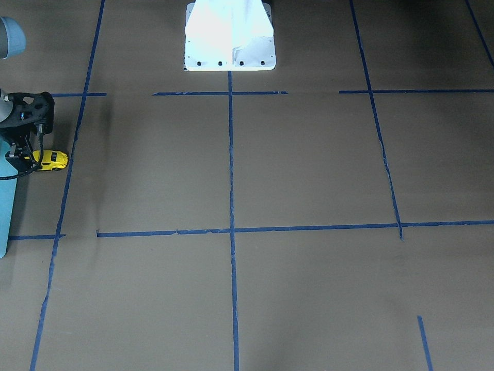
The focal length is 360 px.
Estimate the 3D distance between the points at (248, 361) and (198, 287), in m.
0.184
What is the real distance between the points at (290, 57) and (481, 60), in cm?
58.4
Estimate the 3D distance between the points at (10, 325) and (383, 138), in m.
0.971
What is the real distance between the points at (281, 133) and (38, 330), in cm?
71.1
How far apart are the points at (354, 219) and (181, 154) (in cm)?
46.1
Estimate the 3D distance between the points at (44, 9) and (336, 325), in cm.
121.7
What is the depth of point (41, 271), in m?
0.779
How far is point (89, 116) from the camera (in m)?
0.944
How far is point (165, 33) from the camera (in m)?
1.073
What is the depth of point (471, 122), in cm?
99.6
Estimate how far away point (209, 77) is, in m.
1.015
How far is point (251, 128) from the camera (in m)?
0.953
